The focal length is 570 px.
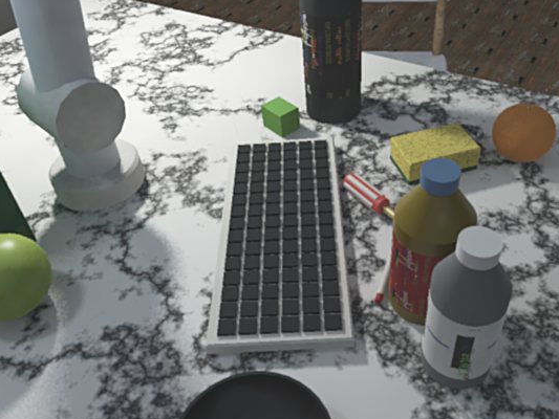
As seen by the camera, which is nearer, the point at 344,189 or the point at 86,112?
the point at 86,112

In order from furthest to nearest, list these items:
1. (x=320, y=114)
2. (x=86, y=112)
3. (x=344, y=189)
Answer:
(x=320, y=114) > (x=344, y=189) > (x=86, y=112)

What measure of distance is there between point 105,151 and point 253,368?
30.8 centimetres

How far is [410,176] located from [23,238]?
0.41 meters

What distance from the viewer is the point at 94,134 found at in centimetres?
61.9

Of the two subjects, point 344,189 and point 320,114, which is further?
point 320,114

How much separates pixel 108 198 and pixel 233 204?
0.15 metres

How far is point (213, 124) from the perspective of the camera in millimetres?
787

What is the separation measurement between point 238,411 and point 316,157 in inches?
12.75

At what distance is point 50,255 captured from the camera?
0.63 m

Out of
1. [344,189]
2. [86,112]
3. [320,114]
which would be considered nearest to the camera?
[86,112]

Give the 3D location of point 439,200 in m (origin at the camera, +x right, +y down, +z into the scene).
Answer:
(0.124, -0.007, 0.440)

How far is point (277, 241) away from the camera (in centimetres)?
58.9

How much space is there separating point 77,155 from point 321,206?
0.28m

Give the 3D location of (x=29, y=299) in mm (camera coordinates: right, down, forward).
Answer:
(-228, 82, 537)

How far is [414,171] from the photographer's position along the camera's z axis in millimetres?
645

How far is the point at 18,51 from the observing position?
1.00 metres

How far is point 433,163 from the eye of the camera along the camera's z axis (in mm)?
444

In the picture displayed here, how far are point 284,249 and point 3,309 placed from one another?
0.26 meters

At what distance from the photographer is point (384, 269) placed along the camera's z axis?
565 mm

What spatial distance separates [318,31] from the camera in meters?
0.68

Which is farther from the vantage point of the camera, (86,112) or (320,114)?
(320,114)

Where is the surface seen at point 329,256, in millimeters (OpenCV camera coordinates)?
(50, 46, 568)
